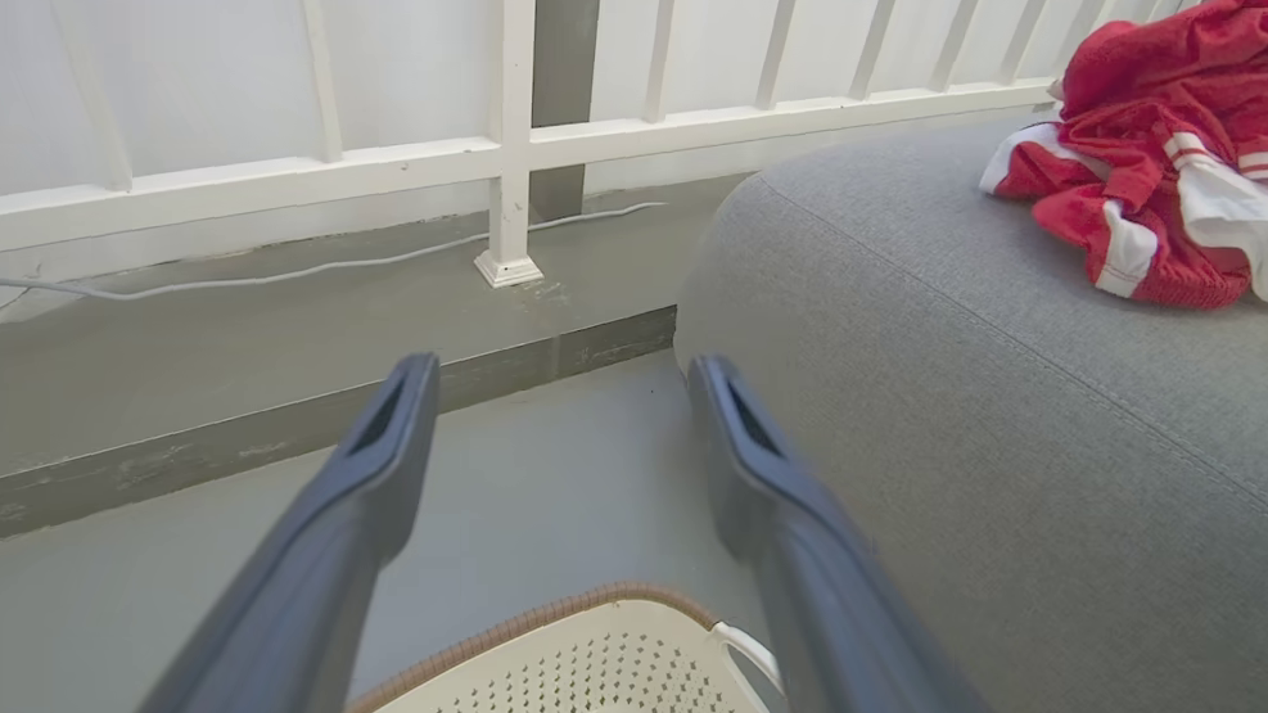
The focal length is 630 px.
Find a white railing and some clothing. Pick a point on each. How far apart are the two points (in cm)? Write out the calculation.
White railing: pixel (220, 190), depth ≈ 59.6 cm
Clothing: pixel (1186, 162), depth ≈ 33.8 cm
Difference across the image ≈ 67.2 cm
Depth difference = 59.6 − 33.8 = 25.8 cm
Total distance = √(difference across the image² + depth difference²) = √(67.2² + 25.8²) = 72.0 cm
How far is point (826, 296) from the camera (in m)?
0.46
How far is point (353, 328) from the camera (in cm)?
72.2
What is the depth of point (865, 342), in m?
0.43
